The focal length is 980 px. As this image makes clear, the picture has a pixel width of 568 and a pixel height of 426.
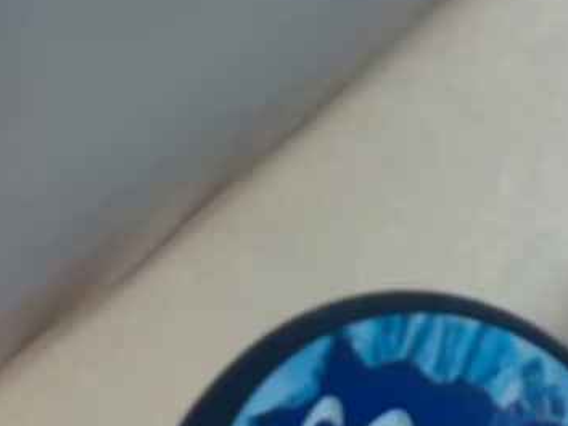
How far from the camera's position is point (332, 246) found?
0.964ft

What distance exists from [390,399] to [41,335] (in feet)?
0.760

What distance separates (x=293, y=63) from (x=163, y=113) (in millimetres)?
45

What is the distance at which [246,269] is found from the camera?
0.971ft

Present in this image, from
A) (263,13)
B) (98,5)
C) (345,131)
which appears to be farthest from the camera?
(345,131)

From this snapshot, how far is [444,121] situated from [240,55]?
0.214 ft

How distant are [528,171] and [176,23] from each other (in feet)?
0.366

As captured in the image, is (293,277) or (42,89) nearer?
(42,89)

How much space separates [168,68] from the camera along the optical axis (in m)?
0.276

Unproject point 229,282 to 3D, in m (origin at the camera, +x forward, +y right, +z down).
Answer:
(0.296, -0.016, 0.021)

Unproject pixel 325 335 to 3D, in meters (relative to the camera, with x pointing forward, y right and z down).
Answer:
(0.093, 0.004, 0.012)

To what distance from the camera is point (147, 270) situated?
30.2 cm

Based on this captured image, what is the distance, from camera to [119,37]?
256mm

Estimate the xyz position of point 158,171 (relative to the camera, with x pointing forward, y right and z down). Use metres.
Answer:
(0.302, -0.038, -0.013)

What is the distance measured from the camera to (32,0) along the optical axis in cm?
23.0

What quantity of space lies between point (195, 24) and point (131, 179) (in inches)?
2.14

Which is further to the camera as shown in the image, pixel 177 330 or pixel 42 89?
pixel 177 330

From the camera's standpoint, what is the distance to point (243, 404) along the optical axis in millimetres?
88

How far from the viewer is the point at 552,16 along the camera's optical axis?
30.4 centimetres

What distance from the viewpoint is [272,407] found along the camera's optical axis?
0.088m

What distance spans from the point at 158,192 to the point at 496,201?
103mm

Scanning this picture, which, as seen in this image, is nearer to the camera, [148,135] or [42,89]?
[42,89]

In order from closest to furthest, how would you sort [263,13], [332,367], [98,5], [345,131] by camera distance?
1. [332,367]
2. [98,5]
3. [263,13]
4. [345,131]
